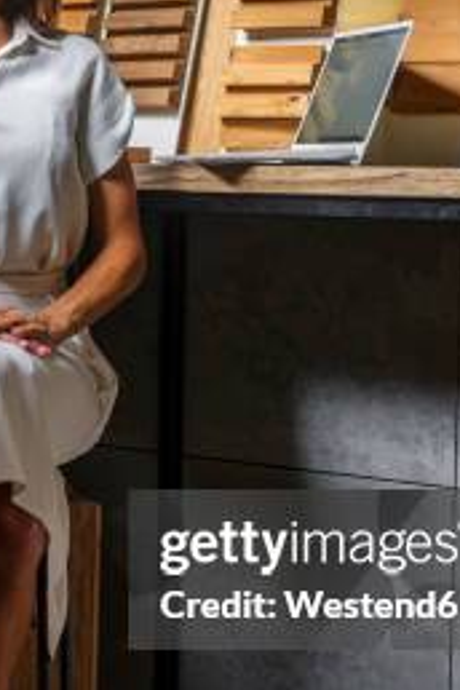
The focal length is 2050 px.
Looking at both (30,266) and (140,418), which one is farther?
(140,418)

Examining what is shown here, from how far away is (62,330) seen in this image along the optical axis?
9.87ft

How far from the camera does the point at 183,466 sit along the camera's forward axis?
3720mm

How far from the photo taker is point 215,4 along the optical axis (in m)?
3.56

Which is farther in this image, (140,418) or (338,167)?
(140,418)

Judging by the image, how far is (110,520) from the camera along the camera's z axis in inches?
151

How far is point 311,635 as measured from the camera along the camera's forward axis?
140 inches

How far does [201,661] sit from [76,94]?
3.76 feet

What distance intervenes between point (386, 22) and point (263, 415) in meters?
0.75

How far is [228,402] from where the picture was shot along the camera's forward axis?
3.67 metres

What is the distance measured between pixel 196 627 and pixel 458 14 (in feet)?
4.01

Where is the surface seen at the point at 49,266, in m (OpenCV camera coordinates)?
(-0.27, -0.12, 3.10)

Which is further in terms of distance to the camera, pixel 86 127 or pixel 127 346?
pixel 127 346

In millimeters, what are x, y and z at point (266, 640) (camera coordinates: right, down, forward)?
(64, 520, 3624)

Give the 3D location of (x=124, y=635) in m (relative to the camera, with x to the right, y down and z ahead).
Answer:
(-0.20, 0.54, 3.82)

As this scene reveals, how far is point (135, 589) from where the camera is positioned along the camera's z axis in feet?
12.5

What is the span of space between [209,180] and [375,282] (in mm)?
436

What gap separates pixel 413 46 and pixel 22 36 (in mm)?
614

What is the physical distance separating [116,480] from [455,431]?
2.47 feet

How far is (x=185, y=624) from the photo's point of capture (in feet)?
12.3

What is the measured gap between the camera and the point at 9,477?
2.80 meters
